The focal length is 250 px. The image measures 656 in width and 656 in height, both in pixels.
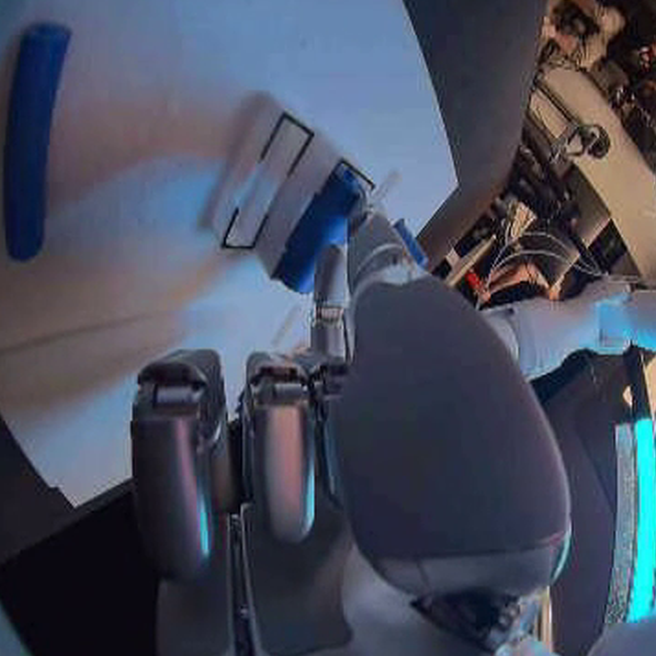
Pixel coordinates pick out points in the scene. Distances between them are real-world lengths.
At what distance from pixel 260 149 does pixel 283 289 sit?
0.365ft

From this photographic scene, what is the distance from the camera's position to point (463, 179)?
0.921 feet

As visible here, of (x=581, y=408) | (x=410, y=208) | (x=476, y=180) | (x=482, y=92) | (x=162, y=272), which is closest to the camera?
(x=162, y=272)

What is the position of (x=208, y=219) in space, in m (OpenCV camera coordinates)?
(-0.058, -0.041, 0.108)

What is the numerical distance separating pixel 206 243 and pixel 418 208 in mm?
224

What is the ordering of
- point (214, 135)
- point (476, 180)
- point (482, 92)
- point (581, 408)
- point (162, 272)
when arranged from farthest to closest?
point (581, 408)
point (476, 180)
point (482, 92)
point (162, 272)
point (214, 135)

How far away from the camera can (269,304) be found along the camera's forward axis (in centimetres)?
20.0

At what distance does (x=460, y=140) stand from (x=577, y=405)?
297.9 cm

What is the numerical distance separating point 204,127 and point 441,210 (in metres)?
0.325

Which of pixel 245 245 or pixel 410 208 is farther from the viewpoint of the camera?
pixel 410 208

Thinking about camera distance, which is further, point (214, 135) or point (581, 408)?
point (581, 408)

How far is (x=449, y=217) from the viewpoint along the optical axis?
14.33 inches

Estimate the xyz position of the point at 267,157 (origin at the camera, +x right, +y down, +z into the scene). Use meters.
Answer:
(-0.027, -0.057, 0.094)

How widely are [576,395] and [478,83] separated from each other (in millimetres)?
3125

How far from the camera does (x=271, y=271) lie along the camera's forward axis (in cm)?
14.0

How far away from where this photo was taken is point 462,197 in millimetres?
333

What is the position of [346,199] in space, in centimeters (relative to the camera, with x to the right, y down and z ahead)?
(0.8, -5.2, 11.7)

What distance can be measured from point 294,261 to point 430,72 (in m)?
0.130

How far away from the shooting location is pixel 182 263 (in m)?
0.115

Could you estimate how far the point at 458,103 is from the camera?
15.1 centimetres

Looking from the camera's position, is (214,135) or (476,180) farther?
(476,180)

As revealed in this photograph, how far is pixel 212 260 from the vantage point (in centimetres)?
12.7

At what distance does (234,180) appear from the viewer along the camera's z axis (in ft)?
0.330
